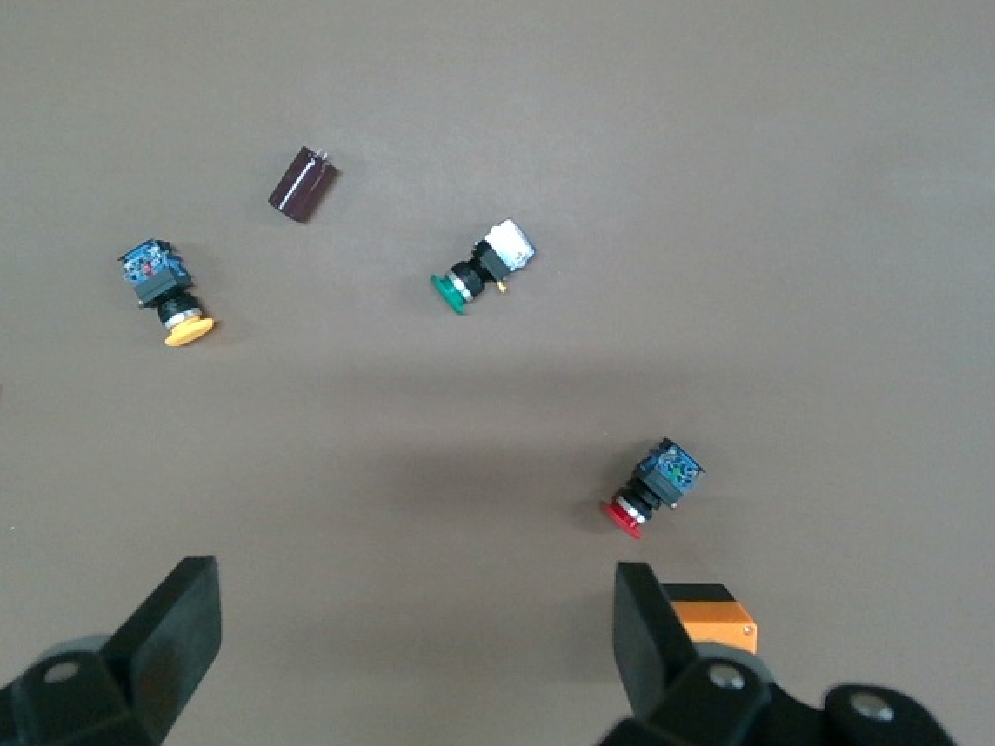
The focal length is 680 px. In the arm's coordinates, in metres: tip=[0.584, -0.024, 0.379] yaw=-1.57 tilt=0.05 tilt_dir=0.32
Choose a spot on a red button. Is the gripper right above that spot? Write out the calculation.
Red button: pixel (654, 491)
Going straight down, the gripper lands at: (456, 371)
Gap right in the picture ≈ 0.155 m
Gap up in the picture ≈ -0.094 m
Picture right, in the arm's axes = (cos(yaw), sin(yaw)) = (cos(-1.57), sin(-1.57)) = (0.001, -1.000)
Picture up, in the arm's axes = (-sin(yaw), cos(yaw)) = (1.000, 0.001)
Move = gap right * picture right + gap up * picture up = 0.155 * (0.001, -1.000) + (-0.094) * (1.000, 0.001) = (-0.094, -0.155) m
Target = tip + move = (0.584, -0.024) + (-0.094, -0.155) = (0.490, -0.179) m
Distance to move = sqrt((-0.094)^2 + (-0.155)^2) = 0.181 m
Lined up (within 0.02 m)? 0.181 >= 0.02, so no
